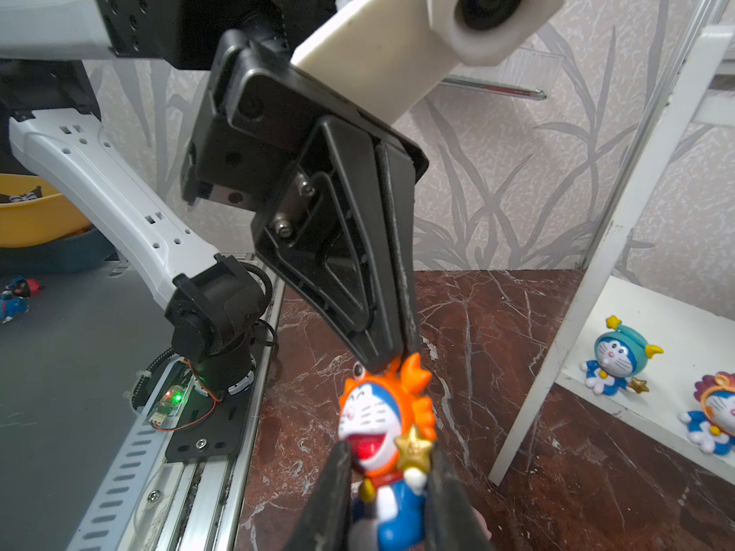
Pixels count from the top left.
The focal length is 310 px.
estimated depth of the orange figurine at x=382, y=420	0.088 m
depth reading for the point at x=25, y=435	0.343 m
the point at x=613, y=389 camera distance	0.209 m
depth to the point at x=701, y=54	0.130 m
more distant: the point at x=124, y=293 or the point at x=214, y=139	the point at x=124, y=293
farther from camera (the point at x=465, y=507 vs the point at x=362, y=63)	the point at x=362, y=63
